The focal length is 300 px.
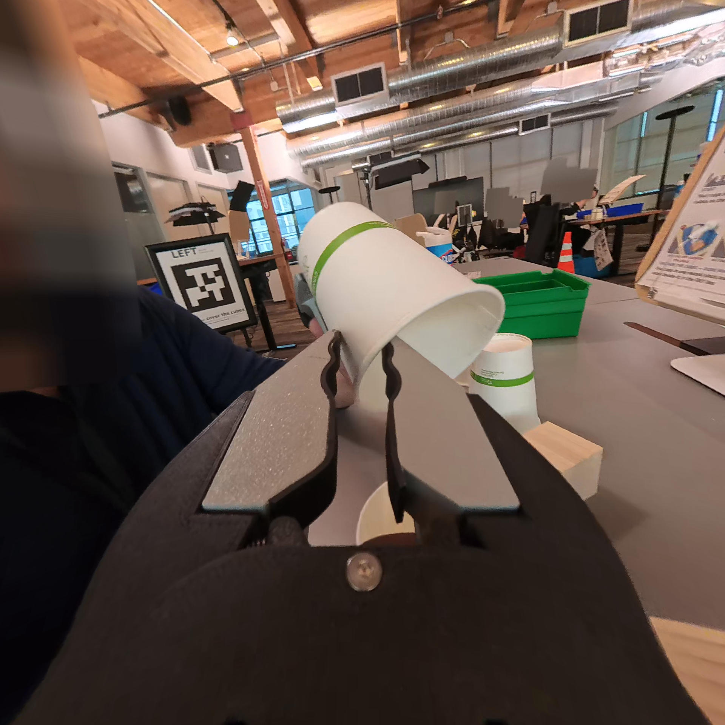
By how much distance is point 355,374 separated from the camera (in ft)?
0.442

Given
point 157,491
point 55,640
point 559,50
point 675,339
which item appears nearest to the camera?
point 157,491

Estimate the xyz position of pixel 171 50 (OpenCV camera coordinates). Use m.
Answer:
(-2.024, -3.299, 3.219)

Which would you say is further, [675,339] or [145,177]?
[145,177]

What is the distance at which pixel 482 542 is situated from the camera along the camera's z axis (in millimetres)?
58

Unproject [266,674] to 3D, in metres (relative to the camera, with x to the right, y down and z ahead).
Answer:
(-0.012, 0.041, 0.040)

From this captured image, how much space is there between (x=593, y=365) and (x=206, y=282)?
3.438 feet

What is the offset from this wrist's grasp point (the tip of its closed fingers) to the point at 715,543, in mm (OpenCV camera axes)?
(260, 147, 70)

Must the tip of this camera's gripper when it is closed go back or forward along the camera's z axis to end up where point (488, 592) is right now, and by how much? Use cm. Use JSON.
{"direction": "back", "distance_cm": 10.5}

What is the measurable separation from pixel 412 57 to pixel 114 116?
407.9cm

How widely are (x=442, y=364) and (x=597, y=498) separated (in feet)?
0.715

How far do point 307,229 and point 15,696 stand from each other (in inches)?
16.52

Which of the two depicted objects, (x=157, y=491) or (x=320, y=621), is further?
(x=157, y=491)

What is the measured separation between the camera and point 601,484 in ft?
0.932

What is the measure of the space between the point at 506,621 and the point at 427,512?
0.083 feet

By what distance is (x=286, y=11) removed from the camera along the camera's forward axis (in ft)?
10.026

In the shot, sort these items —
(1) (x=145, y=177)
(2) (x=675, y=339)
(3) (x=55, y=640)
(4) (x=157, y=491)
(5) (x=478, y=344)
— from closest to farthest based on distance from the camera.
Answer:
(4) (x=157, y=491) → (5) (x=478, y=344) → (3) (x=55, y=640) → (2) (x=675, y=339) → (1) (x=145, y=177)

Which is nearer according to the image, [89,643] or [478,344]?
[89,643]

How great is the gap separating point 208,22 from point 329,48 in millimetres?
1417

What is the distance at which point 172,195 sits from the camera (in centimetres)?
479.3

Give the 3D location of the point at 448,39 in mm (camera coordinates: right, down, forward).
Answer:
(1136, -4273, 4024)

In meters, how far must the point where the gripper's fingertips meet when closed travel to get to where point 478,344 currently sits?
0.073

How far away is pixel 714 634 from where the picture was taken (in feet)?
0.466

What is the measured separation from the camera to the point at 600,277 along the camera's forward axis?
393.9 centimetres

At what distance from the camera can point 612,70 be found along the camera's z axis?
189.56 inches

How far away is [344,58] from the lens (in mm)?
4270

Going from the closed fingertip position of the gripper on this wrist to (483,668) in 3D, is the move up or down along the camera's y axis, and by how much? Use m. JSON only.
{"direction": "down", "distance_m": 0.055}
